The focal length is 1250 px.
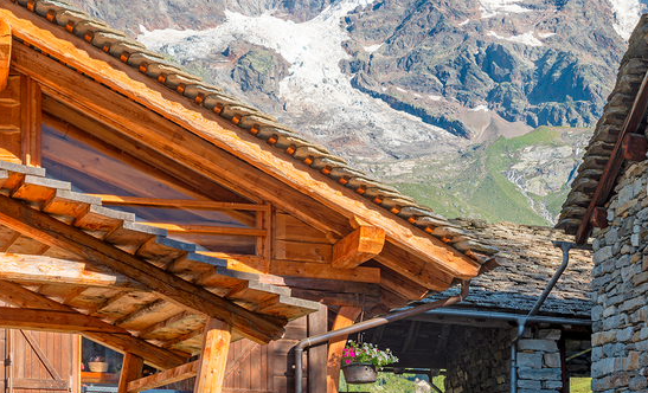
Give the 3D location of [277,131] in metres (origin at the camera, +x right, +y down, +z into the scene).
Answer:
(-0.42, -0.59, 11.53)

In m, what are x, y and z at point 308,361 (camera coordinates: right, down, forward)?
(-0.16, 1.68, 12.70)

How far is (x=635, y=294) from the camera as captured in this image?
53.6ft

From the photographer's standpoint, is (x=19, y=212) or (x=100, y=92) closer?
(x=19, y=212)

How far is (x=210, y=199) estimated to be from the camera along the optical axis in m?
12.4

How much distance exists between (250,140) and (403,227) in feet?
5.45

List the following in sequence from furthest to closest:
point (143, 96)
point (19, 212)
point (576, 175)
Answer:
point (576, 175), point (143, 96), point (19, 212)

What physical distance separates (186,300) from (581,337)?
42.8 feet

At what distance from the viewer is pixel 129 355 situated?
7.84m

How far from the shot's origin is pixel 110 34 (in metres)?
11.4

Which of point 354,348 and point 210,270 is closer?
point 210,270

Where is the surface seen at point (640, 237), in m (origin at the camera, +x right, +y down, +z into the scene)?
(4.21, 0.54, 16.42)

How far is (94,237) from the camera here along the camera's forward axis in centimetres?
659

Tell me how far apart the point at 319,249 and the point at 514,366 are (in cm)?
620

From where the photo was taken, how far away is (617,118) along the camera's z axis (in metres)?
16.7

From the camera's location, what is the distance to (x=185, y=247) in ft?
21.1

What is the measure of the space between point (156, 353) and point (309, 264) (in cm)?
502

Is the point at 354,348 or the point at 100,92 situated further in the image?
the point at 354,348

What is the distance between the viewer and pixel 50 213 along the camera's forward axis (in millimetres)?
6505

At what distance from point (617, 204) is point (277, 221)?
6550mm

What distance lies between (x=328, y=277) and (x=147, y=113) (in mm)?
2468

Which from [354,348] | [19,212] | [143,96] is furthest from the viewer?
[354,348]

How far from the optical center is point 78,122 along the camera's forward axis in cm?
1220
